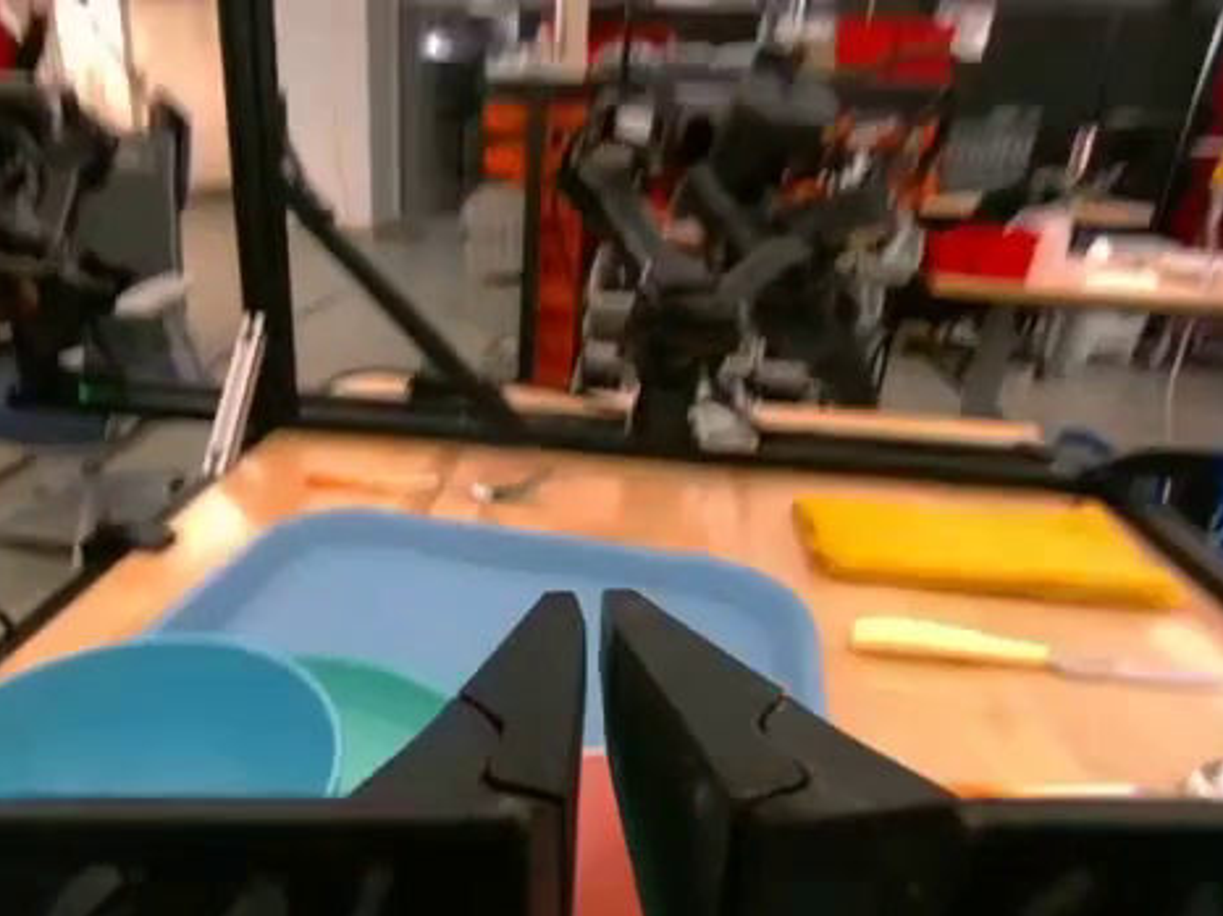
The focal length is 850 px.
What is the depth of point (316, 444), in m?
0.763
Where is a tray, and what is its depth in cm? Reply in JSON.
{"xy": [384, 589], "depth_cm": 53.5}
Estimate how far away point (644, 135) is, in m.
0.656
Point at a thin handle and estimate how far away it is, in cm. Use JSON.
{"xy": [898, 639], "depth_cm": 49.5}
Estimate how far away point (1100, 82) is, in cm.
345.4
